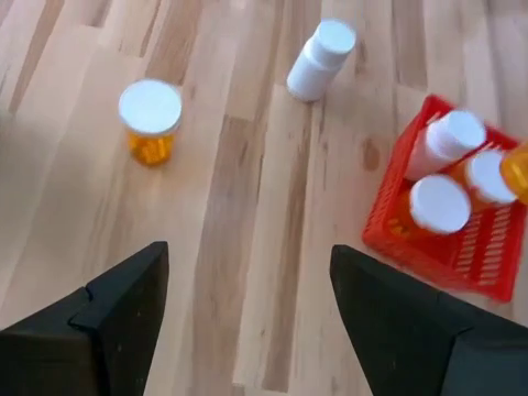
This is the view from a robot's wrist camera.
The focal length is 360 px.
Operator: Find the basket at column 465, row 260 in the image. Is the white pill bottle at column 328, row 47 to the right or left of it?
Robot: Left.
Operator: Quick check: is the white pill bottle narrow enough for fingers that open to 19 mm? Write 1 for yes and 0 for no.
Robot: 0
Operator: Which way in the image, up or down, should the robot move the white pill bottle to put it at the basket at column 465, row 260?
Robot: Down.
